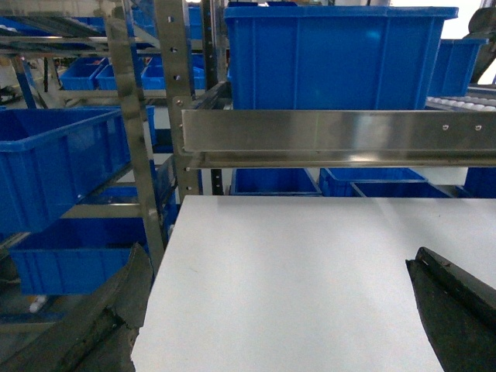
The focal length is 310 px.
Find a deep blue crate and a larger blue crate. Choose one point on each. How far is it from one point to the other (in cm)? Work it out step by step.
Deep blue crate: at (277, 181), depth ≈ 162.9 cm
Larger blue crate: at (300, 57), depth ≈ 48.6 cm
Offset across the image ≈ 15.6 cm
Depth offset = 162.9 - 48.6 = 114.3 cm
Straight-line distance = √(offset across the image² + depth offset²) = √(15.6² + 114.3²) = 115.4 cm
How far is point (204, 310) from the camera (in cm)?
39.2
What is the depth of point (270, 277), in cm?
44.1
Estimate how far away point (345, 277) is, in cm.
44.1
